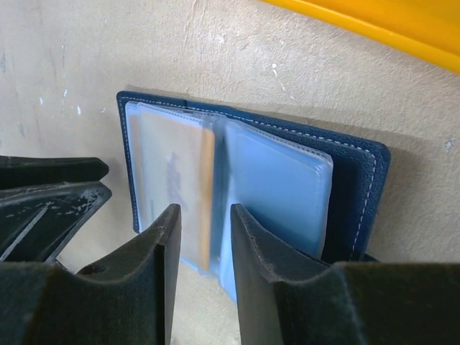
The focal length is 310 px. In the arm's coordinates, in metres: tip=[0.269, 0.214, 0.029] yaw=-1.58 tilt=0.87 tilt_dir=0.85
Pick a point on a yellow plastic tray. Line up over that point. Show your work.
Yellow plastic tray: at (451, 31)
Where the gripper would land: (218, 202)
Error right in the picture ~ 0.078 m
Error up in the picture ~ 0.076 m
Picture right, in the arm's axes = (cos(yaw), sin(yaw)) = (cos(-1.58), sin(-1.58)) = (-0.009, -1.000)
Picture up, in the arm's axes = (-sin(yaw), cos(yaw)) = (1.000, -0.009)
Move = error right * picture right + error up * picture up = 0.078 * (-0.009, -1.000) + 0.076 * (1.000, -0.009) = (0.075, -0.079) m
Goal = tip + move = (0.269, 0.214) + (0.075, -0.079) = (0.344, 0.135) m
Distance to move = sqrt(0.075**2 + (-0.079)**2) = 0.109 m
Lined up before the move (within 0.02 m)? 0.109 >= 0.02, so no
